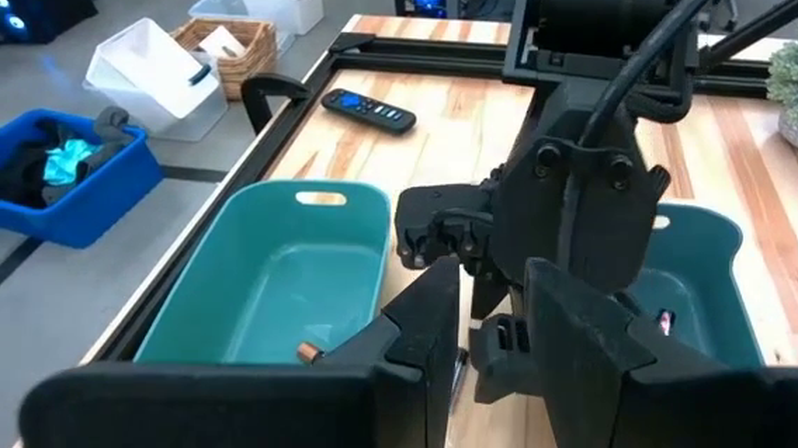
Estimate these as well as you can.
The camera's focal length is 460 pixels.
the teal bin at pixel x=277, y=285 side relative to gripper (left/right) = Left.
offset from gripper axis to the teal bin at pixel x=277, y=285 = Left: 18cm / down: 17cm.
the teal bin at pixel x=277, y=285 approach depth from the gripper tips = 28cm.
